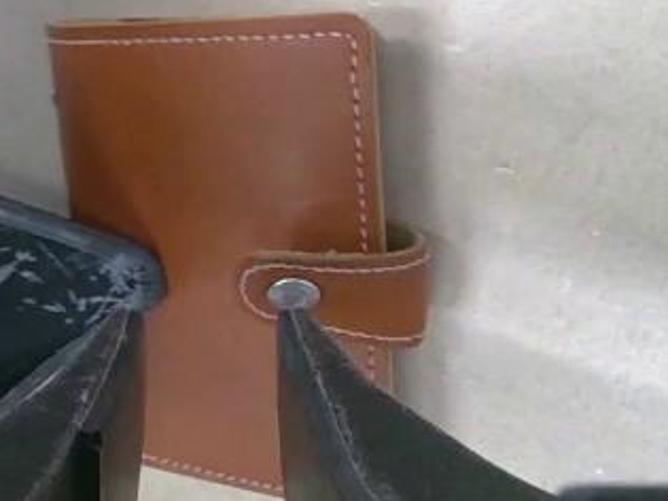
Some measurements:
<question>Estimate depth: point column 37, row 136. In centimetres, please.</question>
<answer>22.0</answer>
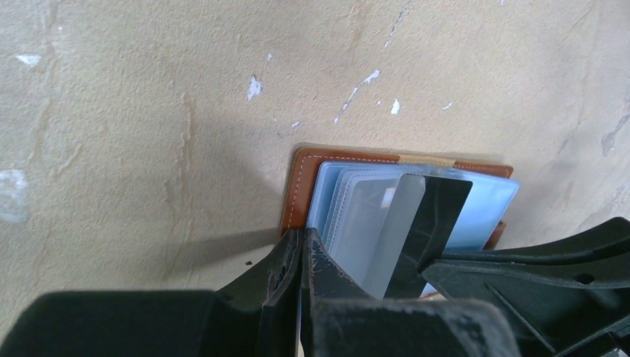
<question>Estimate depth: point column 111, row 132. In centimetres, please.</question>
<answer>10.2</answer>
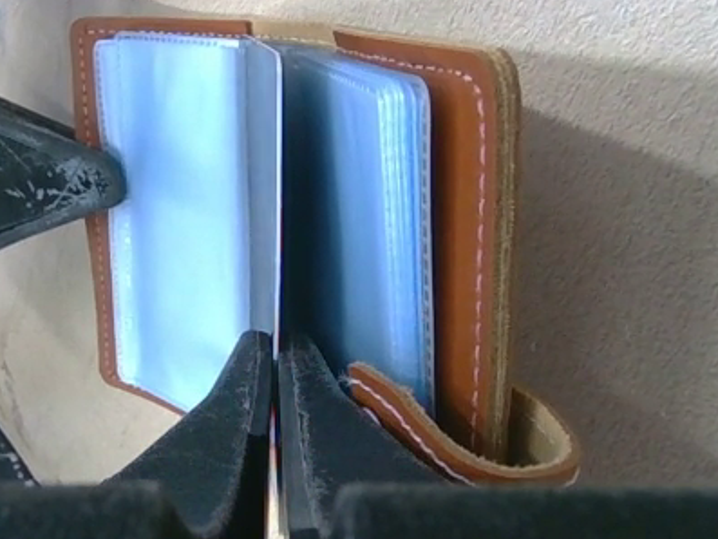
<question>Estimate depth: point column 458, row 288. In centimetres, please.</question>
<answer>11.2</answer>
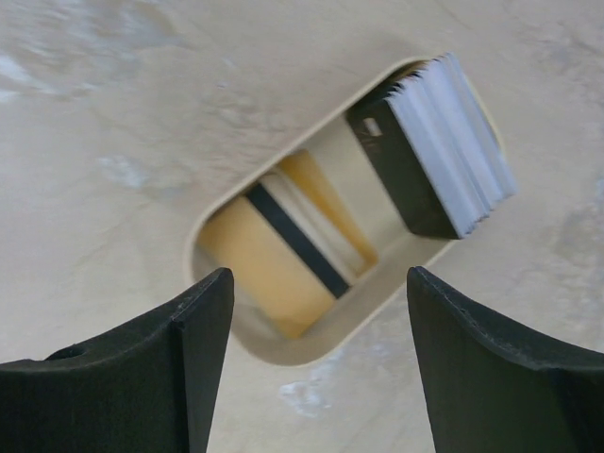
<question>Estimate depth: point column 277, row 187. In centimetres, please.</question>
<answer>24.5</answer>
